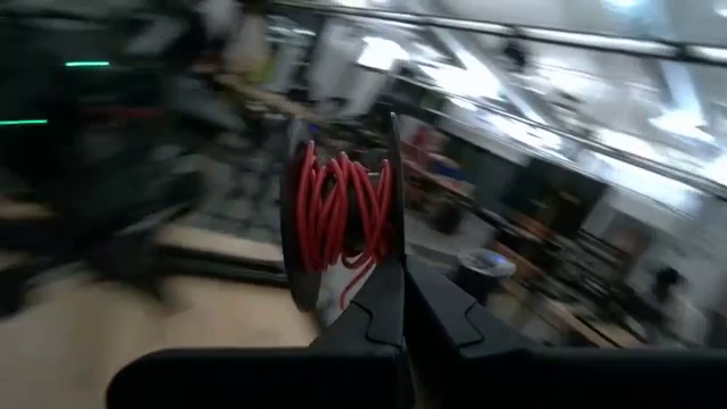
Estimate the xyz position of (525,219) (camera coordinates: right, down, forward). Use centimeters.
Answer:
(115.3, 9.7, 267.6)

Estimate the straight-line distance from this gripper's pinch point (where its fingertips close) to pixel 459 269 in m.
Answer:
0.986

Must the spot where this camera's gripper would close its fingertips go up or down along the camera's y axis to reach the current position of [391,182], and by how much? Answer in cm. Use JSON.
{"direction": "up", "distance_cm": 2.6}

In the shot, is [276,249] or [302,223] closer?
[302,223]

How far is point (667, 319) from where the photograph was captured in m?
2.535

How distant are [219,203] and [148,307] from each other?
2.699 meters

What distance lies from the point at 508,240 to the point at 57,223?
2.836 m

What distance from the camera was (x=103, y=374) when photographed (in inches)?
16.85

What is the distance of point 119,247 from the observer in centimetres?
30.9

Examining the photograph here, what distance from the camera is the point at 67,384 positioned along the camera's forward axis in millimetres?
398

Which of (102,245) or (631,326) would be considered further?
(631,326)

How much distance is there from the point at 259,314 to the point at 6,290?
44.6 centimetres

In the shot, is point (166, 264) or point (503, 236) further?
point (503, 236)

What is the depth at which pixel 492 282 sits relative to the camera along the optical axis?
100.7cm

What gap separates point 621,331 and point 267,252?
7.779 ft

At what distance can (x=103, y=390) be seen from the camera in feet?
1.352

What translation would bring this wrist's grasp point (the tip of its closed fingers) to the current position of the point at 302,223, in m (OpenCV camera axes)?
(-0.030, -0.013, 0.006)

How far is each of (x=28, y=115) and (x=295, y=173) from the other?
256 mm

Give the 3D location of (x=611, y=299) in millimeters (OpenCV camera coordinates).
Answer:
(1643, 623, 2452)

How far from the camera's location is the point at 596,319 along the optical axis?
7.348 feet

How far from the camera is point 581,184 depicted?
2.366 metres

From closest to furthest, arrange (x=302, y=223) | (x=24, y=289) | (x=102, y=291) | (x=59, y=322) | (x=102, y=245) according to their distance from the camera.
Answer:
1. (x=302, y=223)
2. (x=24, y=289)
3. (x=102, y=245)
4. (x=59, y=322)
5. (x=102, y=291)

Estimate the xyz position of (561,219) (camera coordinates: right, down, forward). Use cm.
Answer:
(128.6, 8.8, 242.1)

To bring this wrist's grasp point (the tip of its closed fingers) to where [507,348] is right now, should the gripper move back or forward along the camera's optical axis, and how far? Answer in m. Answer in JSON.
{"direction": "back", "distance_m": 0.053}

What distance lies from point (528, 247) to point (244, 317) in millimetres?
2374

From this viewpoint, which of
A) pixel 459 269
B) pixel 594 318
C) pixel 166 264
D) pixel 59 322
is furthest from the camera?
pixel 594 318

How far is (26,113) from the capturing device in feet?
0.827
